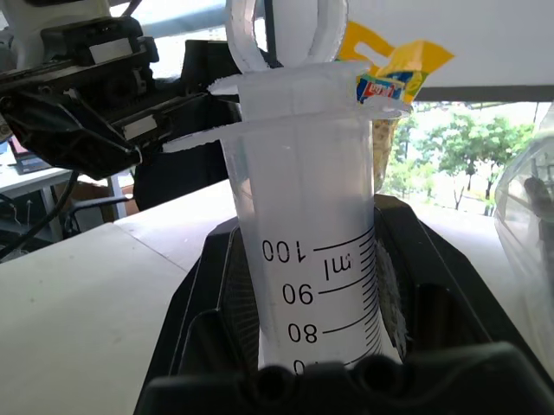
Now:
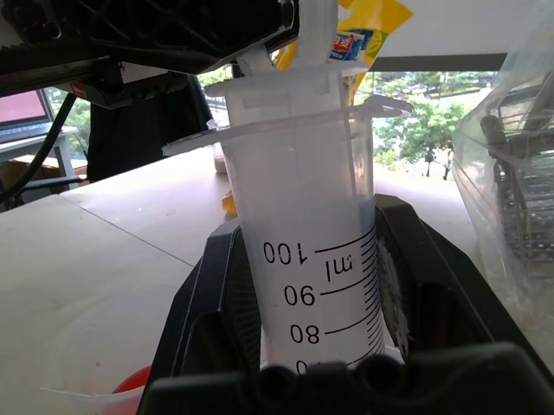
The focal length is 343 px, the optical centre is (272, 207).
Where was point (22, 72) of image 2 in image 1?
moved
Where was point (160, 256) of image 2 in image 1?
hidden
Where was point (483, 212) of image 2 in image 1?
[527, 266]
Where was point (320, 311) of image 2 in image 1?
moved
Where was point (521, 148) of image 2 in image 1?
out of view
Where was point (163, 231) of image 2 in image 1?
hidden
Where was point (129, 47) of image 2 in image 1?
moved
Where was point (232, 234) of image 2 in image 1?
on the gripper
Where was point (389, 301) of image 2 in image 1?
on the gripper
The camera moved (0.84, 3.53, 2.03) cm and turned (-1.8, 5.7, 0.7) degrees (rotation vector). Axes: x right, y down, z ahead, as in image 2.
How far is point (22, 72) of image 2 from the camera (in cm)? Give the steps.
Same point in image 1: it moved, so can't triangulate
Depth by eye ~ 8.4 cm
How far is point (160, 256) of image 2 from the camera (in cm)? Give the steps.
Same point in image 1: hidden, so can't triangulate
Depth by eye ~ 40.6 cm
